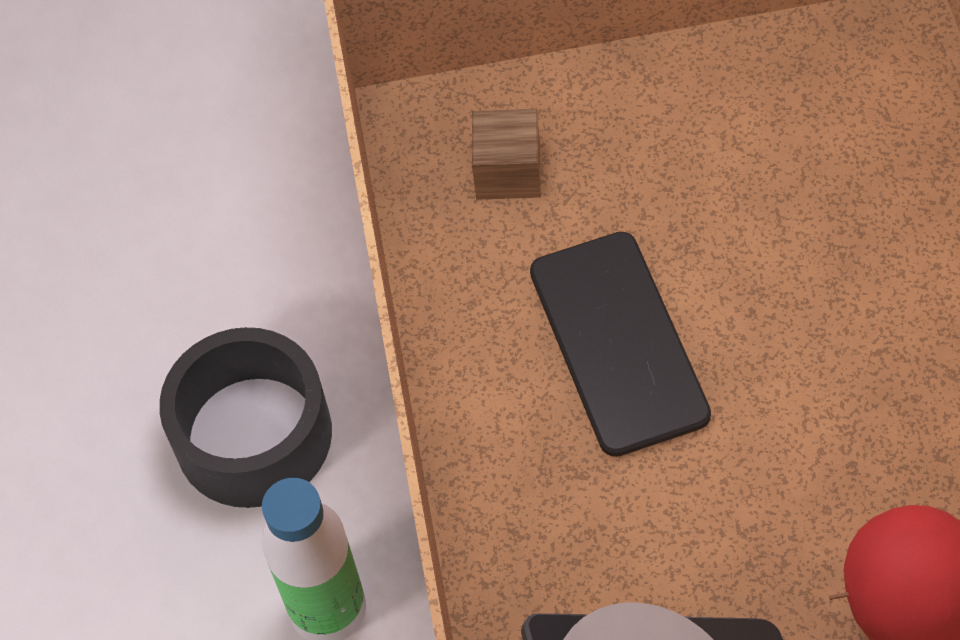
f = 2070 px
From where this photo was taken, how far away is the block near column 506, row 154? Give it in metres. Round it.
1.3 m
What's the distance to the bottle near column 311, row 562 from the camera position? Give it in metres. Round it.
1.1 m
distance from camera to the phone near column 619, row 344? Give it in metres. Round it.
1.2 m
